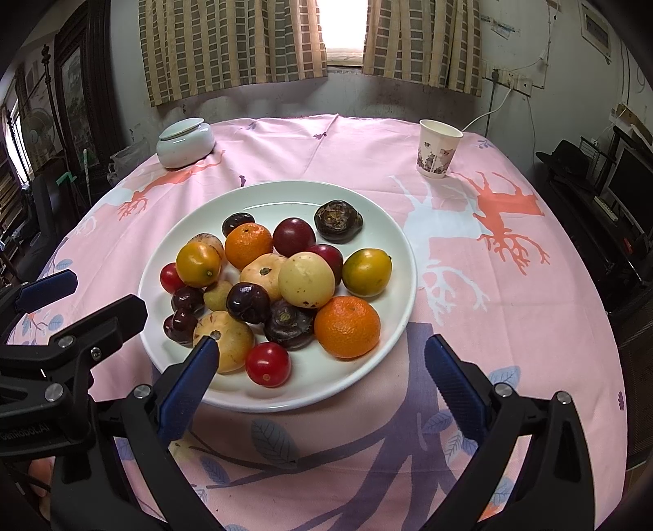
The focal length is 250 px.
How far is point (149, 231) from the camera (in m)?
0.299
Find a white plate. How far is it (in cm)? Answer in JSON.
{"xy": [318, 377], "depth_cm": 16.2}
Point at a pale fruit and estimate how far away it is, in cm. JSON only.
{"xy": [234, 338], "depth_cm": 15.7}
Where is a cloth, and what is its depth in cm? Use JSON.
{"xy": [375, 456], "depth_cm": 13.1}
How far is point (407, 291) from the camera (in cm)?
18.4
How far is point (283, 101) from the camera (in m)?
0.943
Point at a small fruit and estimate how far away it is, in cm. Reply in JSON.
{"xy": [347, 325], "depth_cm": 15.5}
